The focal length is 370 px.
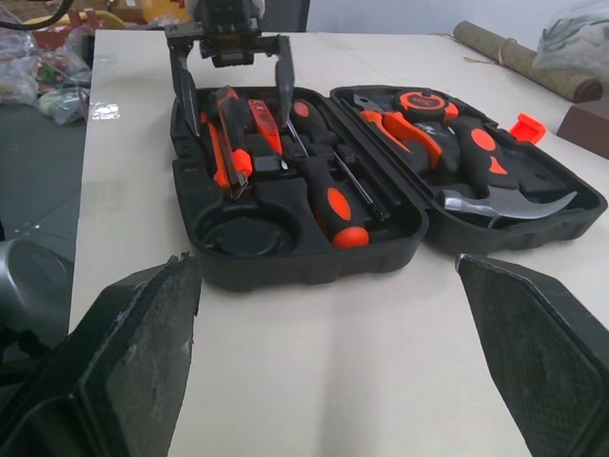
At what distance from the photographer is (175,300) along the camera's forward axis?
3.15 inches

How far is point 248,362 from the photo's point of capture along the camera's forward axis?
0.566ft

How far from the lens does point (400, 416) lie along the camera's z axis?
0.16 m

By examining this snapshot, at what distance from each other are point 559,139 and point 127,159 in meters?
0.46

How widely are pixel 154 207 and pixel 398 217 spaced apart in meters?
0.17

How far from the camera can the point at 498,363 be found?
3.19 inches

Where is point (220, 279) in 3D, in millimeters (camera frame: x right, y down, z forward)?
(-42, 27, 191)

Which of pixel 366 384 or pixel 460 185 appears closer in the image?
pixel 366 384

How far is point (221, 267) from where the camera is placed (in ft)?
0.60

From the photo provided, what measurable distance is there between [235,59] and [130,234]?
0.660 ft

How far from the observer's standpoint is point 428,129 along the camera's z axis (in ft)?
1.12

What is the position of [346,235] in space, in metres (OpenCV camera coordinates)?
(0.025, 0.005, 0.214)

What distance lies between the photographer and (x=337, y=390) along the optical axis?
165 mm

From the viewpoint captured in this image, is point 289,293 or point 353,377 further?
point 289,293

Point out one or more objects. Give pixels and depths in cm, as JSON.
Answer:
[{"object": "open black plastic tool case", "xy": [304, 267], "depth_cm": 19.3}]

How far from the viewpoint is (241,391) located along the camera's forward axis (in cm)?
16.1

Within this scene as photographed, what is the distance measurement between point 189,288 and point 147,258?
145 mm

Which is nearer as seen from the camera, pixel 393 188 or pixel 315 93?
pixel 393 188
